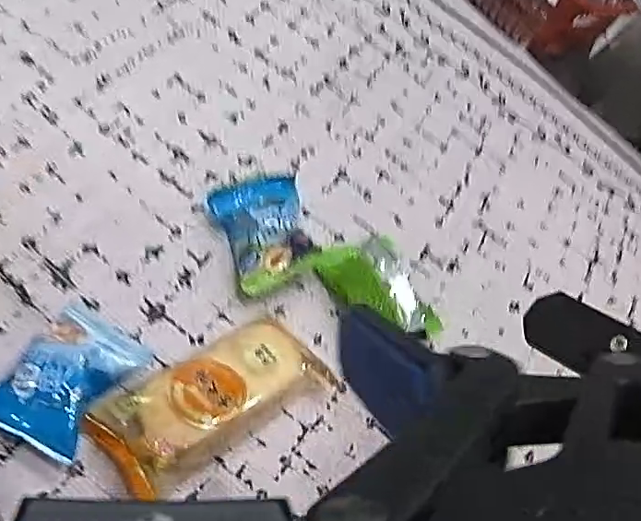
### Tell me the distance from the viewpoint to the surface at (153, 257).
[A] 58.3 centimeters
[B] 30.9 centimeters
[B]

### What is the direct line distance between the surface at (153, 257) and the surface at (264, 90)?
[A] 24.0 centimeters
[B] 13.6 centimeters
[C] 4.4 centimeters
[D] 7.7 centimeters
[B]

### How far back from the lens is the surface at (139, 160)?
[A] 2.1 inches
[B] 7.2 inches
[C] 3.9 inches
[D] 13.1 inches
[D]

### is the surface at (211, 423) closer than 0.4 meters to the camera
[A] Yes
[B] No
[A]

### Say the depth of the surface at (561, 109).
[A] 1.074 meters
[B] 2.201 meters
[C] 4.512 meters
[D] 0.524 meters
[D]

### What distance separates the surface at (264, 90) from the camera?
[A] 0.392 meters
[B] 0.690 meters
[A]

